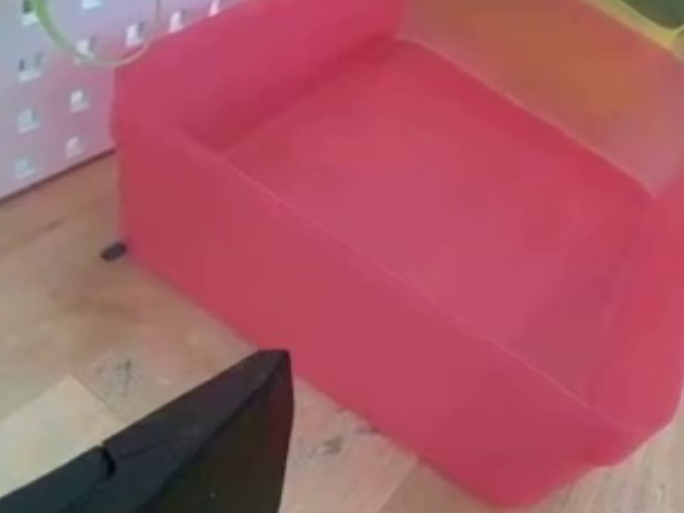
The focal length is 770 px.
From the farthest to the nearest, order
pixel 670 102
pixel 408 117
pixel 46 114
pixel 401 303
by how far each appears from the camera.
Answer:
pixel 408 117, pixel 670 102, pixel 46 114, pixel 401 303

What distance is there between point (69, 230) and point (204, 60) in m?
0.073

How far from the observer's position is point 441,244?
1.045ft

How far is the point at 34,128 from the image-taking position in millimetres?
251

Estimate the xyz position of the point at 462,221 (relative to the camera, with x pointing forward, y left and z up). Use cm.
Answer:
(33.4, -5.4, 1.6)

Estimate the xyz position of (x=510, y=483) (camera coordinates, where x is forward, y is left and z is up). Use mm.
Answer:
(224, -50, -67)

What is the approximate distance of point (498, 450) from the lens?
0.711ft

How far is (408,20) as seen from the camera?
41.3cm

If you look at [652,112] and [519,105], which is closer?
[652,112]

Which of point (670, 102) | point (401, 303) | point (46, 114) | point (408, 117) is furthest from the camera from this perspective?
point (408, 117)

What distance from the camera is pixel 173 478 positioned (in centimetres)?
7.1

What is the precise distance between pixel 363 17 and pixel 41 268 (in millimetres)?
197

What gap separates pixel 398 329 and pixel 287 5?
6.06 inches

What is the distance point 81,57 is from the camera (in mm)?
244

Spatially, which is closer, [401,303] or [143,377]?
[401,303]

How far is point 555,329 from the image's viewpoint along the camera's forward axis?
305mm

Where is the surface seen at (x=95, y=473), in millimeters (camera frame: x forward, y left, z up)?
(72, 22, -20)

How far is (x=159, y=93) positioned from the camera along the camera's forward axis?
0.825ft

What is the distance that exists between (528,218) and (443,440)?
0.503ft

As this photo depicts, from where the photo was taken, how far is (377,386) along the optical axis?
0.230m

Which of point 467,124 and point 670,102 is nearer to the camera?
point 670,102

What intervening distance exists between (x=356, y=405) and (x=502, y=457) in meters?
0.050

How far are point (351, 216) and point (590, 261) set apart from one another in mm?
115
